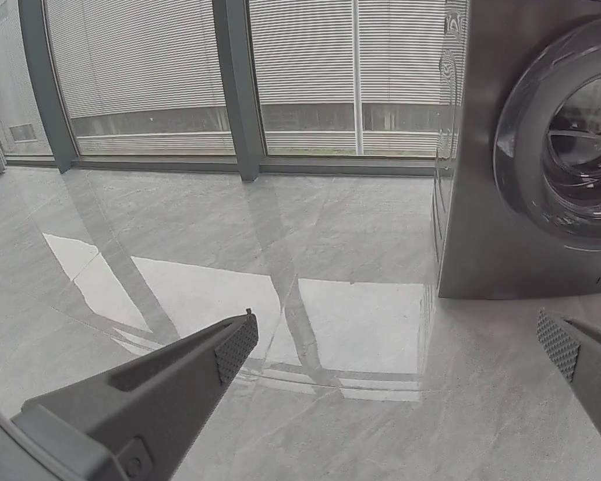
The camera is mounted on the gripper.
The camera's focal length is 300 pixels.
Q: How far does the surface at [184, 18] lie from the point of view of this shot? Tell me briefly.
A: Maybe 111.0 cm.
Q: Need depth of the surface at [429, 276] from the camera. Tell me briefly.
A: Roughly 80.4 cm from the viewpoint.
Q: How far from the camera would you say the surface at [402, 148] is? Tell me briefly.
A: Approximately 124.5 cm.
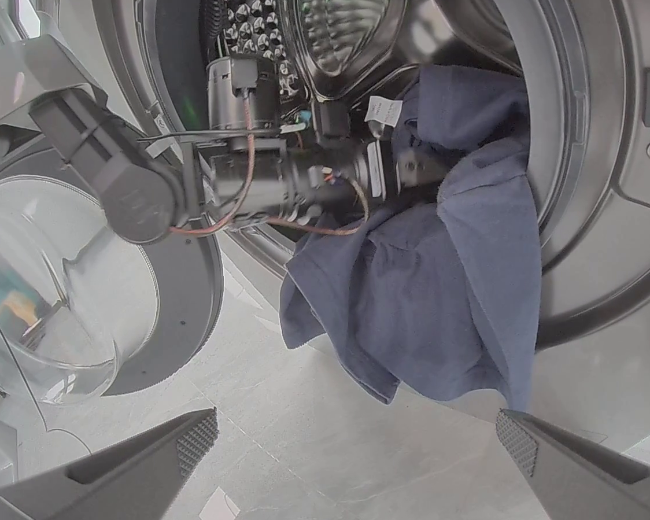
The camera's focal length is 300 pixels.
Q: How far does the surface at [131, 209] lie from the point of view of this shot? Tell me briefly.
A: Maybe 18.2 cm.
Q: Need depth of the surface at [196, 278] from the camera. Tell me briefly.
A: Roughly 36.4 cm from the viewpoint.
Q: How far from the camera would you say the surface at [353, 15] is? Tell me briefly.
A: Approximately 36.7 cm.
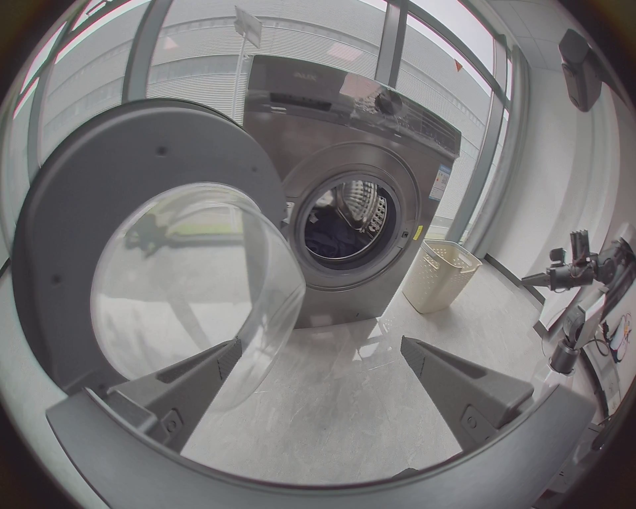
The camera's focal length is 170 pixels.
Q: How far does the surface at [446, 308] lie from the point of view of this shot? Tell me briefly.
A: Maybe 91.7 cm.
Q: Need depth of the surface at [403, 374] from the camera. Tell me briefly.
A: Roughly 55.6 cm from the viewpoint.
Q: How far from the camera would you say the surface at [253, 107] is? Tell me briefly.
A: Approximately 24.9 cm.
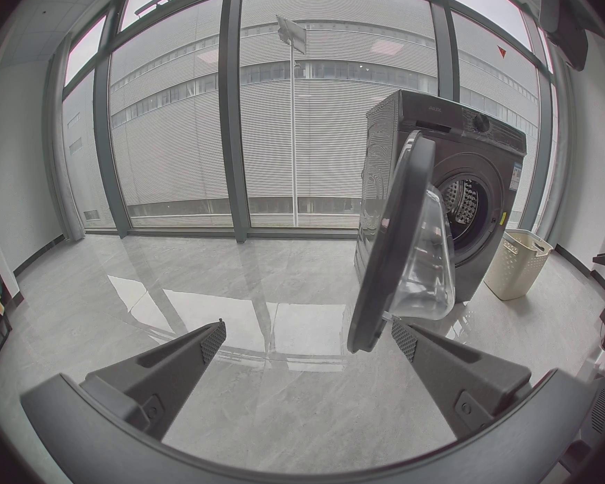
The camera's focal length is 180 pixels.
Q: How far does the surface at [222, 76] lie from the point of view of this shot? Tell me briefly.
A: Maybe 77.1 cm.
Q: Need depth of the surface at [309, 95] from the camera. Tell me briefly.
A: Roughly 93.5 cm from the viewpoint.
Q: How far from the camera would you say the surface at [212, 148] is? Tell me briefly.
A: Approximately 110.6 cm.
